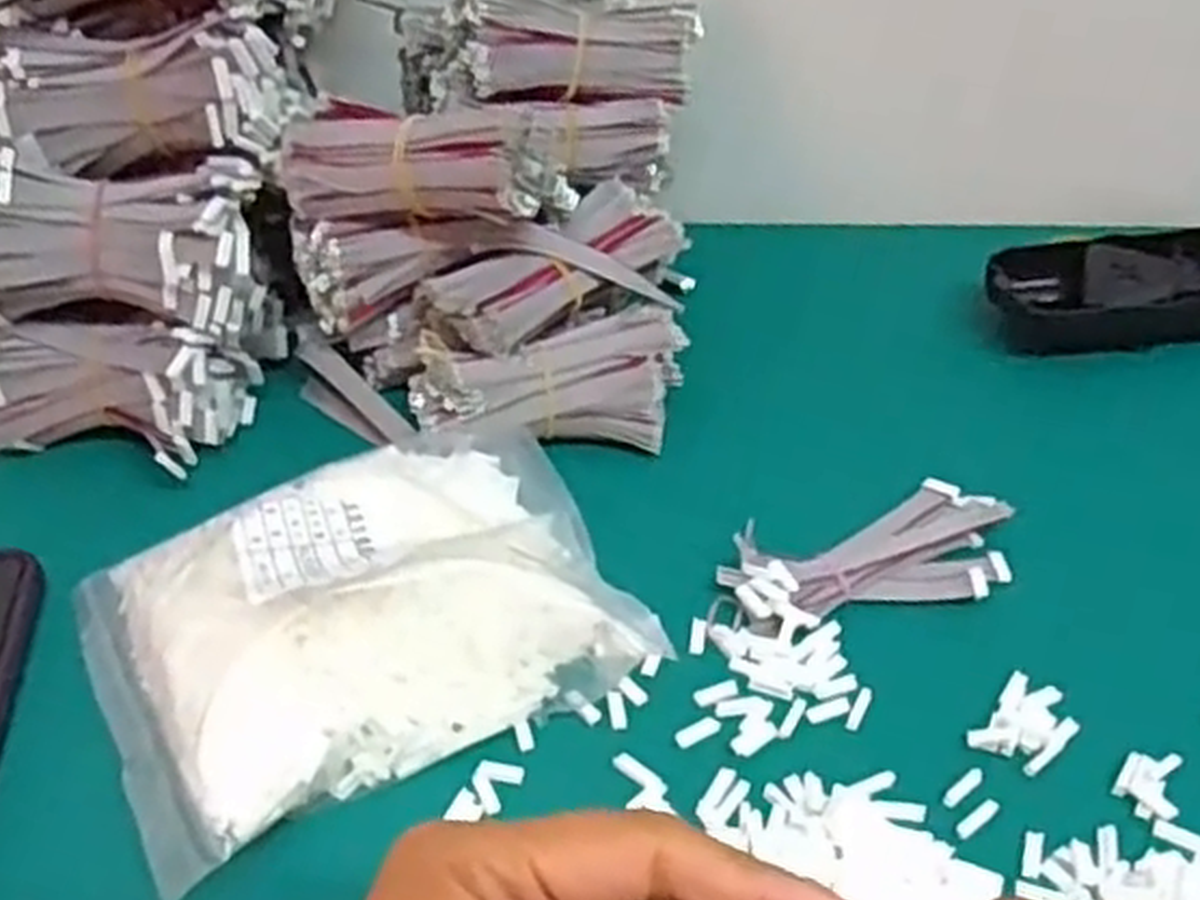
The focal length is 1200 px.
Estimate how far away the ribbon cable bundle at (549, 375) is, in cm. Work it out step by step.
Endpoints: (427, 354), (680, 382)
Real size ≈ 9.7 cm
Apparent size = sqrt((680 - 427)^2 + (382 - 354)^2) = 255 px
Depth = focal length * real size / apparent size = 1200 * 9.7 / 255 = 45.6 cm
